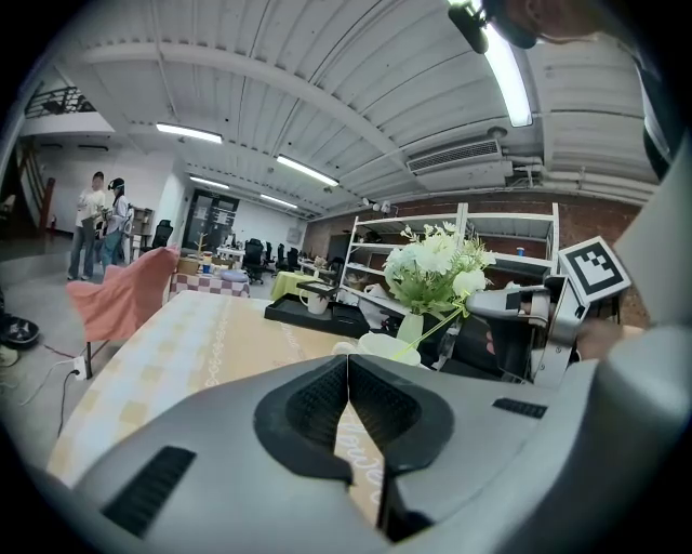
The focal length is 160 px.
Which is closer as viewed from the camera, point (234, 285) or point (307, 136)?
point (234, 285)

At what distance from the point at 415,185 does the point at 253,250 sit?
4.201m

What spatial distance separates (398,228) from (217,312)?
2.873 metres

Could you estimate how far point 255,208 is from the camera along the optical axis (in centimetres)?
466.3

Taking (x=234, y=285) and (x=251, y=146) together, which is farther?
(x=251, y=146)

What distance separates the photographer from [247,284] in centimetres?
124.1

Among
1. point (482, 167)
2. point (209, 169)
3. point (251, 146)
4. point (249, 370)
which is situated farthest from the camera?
point (209, 169)

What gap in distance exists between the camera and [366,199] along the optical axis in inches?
113.52

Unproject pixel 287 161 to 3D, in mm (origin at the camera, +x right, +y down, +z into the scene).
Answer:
(-998, -1959, 2355)

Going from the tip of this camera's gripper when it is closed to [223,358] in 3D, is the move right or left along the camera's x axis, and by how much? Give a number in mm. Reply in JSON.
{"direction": "left", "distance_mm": 215}

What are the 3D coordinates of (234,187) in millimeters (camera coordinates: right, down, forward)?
(-3281, -2625, 3906)

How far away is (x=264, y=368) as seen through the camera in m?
0.237

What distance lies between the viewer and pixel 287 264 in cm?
452.5

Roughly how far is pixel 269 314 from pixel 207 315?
165 millimetres

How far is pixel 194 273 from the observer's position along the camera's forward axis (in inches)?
39.05

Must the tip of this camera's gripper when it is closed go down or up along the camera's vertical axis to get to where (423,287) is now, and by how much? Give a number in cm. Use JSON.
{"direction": "up", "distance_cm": 3.2}

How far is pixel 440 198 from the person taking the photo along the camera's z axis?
7.903 feet

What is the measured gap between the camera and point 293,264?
4.400m

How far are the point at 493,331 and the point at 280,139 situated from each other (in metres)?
3.465

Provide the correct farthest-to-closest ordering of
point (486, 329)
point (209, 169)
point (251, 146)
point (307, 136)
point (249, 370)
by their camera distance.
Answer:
1. point (209, 169)
2. point (251, 146)
3. point (307, 136)
4. point (486, 329)
5. point (249, 370)

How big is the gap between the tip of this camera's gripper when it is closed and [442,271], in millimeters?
238

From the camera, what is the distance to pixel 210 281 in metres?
1.043

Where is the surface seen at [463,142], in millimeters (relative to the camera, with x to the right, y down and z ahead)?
(1486, -1708, 1448)

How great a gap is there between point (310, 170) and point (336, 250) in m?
1.967

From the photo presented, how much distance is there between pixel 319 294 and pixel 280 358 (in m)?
0.275

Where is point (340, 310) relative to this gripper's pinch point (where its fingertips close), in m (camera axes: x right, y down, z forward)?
(-0.030, 0.073, 0.503)

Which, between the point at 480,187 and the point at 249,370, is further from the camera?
the point at 480,187
